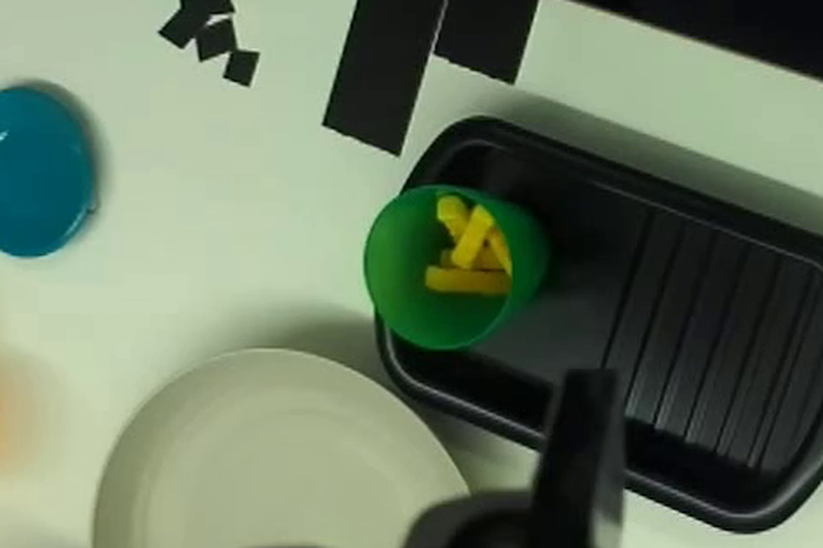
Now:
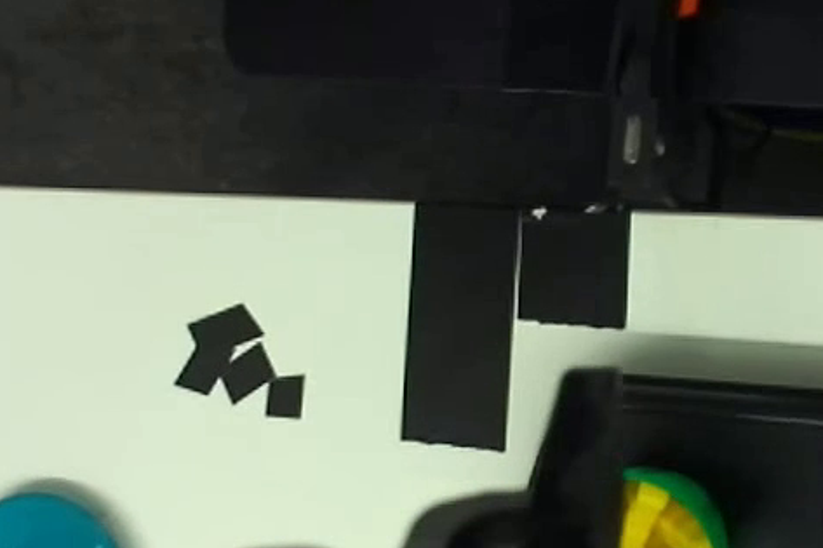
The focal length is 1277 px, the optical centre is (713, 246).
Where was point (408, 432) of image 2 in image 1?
[328, 120]
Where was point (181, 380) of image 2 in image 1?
[164, 31]
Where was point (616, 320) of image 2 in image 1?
[508, 77]
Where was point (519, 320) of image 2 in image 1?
[433, 56]
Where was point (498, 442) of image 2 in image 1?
[395, 149]
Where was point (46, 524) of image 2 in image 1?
[38, 116]
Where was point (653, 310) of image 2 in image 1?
[539, 76]
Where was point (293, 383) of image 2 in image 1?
[249, 57]
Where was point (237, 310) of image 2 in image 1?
out of view
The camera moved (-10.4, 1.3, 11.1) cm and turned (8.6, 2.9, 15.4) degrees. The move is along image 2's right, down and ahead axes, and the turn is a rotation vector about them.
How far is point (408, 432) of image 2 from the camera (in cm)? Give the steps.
Same point in image 1: (328, 120)
Lens distortion: small
Without the rotation = (328, 120) rotated by (-8.6, -2.9, -15.4) degrees = (262, 427)
Shift in x = 262 - 408 = -146 px
Pixels from centre = 262 - 713 = -451 px
Depth = (focal length · move right - pixels from centre · move ahead) / shift = (1277 · (-10.4) - (-451) · 11.1) / (-146) = (-13280.8 - (-5006.1)) / (-146) = -8274.7 / (-146) = 56.7 cm
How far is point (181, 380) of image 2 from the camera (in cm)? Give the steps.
Same point in image 1: (164, 31)
Lens distortion: small
Without the rotation = (164, 31) rotated by (-8.6, -2.9, -15.4) degrees = (77, 384)
Shift in x = 77 - 181 = -104 px
Pixels from centre = 77 - 713 = -636 px
Depth = (focal length · move right - pixels from centre · move ahead) / shift = (1277 · (-10.4) - (-636) · 11.1) / (-104) = (-13280.8 - (-7059.6)) / (-104) = -6221.2 / (-104) = 59.8 cm
